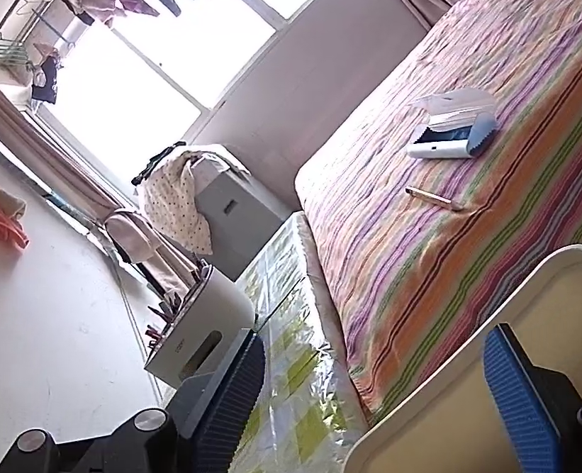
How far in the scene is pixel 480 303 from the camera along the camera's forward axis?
0.357 meters

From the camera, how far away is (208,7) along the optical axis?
2.725 meters

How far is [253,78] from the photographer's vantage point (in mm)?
2804

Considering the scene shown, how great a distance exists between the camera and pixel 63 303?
1.386 meters

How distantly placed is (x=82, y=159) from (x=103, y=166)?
172 mm

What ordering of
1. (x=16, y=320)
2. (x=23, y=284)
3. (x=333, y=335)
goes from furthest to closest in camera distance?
(x=23, y=284)
(x=16, y=320)
(x=333, y=335)

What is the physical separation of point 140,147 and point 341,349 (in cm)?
273.0

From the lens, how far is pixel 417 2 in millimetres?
2541

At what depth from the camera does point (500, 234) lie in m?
0.351

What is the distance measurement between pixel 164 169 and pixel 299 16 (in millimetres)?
1391

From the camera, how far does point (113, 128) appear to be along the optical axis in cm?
282.9

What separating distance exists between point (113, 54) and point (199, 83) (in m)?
0.690

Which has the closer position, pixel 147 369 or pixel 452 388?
pixel 452 388

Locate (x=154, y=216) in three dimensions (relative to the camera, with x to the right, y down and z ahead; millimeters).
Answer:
(-757, -103, 2319)

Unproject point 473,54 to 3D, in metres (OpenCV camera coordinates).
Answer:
(0.336, -0.349, 0.723)

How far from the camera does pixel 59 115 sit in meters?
2.769

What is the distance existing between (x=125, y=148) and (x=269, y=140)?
102.0 centimetres

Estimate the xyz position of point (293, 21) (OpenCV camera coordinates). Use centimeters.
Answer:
(-3.3, -145.1, 272.3)

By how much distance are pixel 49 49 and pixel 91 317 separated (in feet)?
5.104

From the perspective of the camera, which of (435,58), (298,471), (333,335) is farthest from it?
(435,58)

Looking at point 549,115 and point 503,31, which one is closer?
point 549,115

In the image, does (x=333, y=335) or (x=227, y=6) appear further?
(x=227, y=6)

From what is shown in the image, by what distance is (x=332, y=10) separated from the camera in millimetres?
2703
